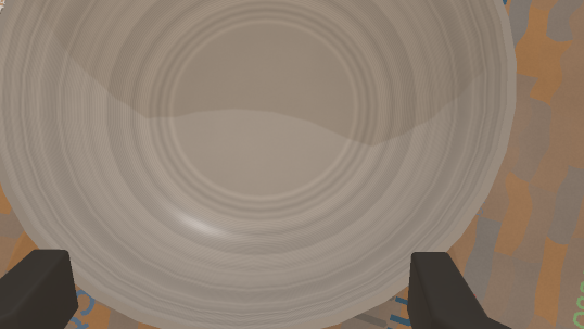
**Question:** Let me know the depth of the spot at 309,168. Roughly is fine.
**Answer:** 226 millimeters

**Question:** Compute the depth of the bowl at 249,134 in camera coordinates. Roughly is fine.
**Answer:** 231 millimeters

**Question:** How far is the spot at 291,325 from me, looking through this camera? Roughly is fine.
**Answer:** 168 millimeters

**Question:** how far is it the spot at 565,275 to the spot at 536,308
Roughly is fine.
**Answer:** 18 millimeters

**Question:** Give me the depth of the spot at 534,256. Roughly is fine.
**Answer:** 216 millimeters

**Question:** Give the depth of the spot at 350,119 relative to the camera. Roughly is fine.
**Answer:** 229 millimeters

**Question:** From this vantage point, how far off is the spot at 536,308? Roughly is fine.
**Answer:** 211 millimeters

